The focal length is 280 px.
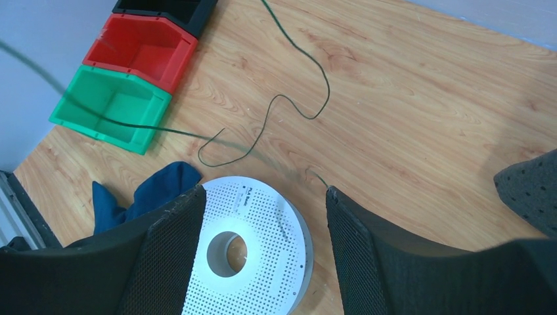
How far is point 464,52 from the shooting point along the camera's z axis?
420 millimetres

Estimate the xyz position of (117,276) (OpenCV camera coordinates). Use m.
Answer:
(-0.038, 0.029, 0.067)

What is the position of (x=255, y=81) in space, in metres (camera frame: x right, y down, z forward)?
(-0.036, -0.133, 0.503)

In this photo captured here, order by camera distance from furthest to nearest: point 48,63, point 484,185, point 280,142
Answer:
point 48,63
point 280,142
point 484,185

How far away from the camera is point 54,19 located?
0.553 m

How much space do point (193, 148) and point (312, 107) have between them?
217 millimetres

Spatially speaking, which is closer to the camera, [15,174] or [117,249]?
[117,249]

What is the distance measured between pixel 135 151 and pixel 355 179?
36.1 centimetres

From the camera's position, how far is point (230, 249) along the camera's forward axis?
41.3 cm

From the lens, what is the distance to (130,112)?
0.556m

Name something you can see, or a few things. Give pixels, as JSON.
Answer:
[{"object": "spool", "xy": [243, 249]}]

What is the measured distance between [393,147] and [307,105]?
147mm

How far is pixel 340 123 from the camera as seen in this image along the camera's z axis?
436 mm

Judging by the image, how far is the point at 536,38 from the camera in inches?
15.32

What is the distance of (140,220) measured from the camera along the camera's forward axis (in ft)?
0.315

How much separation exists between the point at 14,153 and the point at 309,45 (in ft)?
2.275

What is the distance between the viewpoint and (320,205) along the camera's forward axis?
0.405m

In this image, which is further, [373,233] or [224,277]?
[224,277]
